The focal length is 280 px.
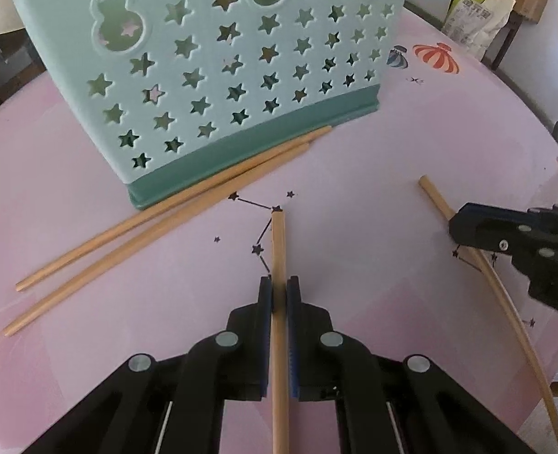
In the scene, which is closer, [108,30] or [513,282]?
[108,30]

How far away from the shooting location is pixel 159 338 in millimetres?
121

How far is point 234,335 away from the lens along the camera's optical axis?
7.8cm

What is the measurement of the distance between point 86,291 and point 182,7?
0.488 feet

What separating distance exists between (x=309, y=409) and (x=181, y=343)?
0.221ft

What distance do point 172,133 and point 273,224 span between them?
0.070 meters

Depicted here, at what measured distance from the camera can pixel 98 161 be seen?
0.170 m

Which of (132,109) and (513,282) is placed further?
(513,282)

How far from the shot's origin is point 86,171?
16.6cm

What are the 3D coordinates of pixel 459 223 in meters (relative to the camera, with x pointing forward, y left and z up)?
(0.132, -0.100, 0.001)

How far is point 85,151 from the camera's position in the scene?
0.572 ft

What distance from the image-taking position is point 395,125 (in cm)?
18.4

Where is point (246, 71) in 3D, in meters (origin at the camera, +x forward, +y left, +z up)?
(0.115, 0.015, 0.072)

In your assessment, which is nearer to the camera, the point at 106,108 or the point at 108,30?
the point at 108,30

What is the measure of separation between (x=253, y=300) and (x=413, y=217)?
0.101 metres

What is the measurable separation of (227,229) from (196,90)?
0.238 feet

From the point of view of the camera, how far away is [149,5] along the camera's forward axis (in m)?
0.066

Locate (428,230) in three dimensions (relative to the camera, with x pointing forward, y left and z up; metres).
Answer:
(0.147, -0.087, -0.003)

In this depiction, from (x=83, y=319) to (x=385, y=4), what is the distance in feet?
0.793

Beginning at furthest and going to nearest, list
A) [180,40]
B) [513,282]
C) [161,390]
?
[513,282]
[180,40]
[161,390]

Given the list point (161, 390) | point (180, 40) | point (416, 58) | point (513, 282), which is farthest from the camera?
point (416, 58)

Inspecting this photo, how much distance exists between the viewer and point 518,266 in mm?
94

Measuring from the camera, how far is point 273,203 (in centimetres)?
15.4
